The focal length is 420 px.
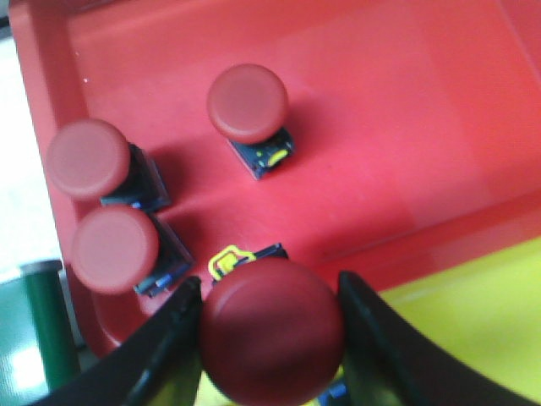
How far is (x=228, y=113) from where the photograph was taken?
0.192 meters

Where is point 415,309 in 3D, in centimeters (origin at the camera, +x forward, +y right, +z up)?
(24.3, 8.6, -6.7)

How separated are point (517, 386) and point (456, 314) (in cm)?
5.0

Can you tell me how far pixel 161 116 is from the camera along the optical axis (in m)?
0.273

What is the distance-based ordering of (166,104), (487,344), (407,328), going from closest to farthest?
(407,328) → (487,344) → (166,104)

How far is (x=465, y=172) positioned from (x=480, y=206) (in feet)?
0.073

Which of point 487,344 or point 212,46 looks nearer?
point 487,344

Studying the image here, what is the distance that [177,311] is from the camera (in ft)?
0.300

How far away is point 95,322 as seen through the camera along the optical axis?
22.0 cm

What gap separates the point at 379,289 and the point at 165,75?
0.190 metres

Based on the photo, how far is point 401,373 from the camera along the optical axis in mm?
68

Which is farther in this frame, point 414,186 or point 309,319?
point 414,186

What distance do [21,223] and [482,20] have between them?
1.070 feet

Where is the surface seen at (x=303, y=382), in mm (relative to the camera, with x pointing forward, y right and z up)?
(95, 8, -43)

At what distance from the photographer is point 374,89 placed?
271 mm

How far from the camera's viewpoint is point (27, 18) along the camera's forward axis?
10.23 inches

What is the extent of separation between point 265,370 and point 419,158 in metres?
0.200

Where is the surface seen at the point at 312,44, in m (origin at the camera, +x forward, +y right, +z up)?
(0.280, 0.030, 0.100)

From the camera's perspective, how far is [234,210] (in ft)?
0.848

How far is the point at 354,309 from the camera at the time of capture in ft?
0.307

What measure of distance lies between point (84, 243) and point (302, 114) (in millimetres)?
153

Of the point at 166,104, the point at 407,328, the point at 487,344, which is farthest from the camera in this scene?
the point at 166,104
